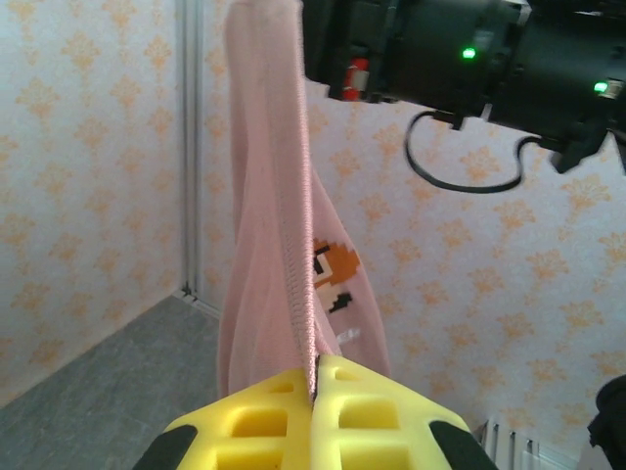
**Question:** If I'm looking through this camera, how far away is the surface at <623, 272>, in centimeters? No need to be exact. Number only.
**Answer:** 53

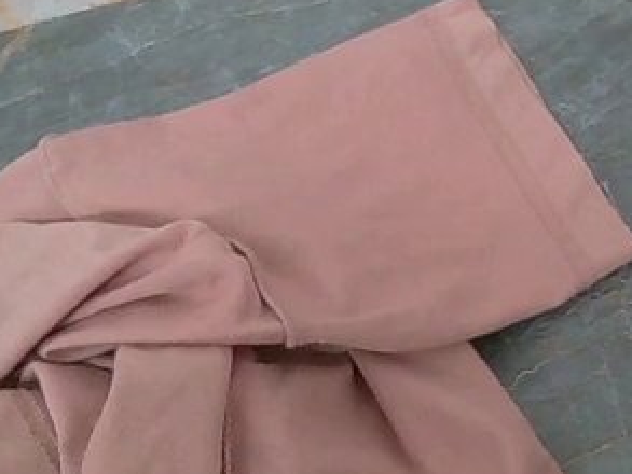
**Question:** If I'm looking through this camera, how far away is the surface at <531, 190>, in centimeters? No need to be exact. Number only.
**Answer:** 32

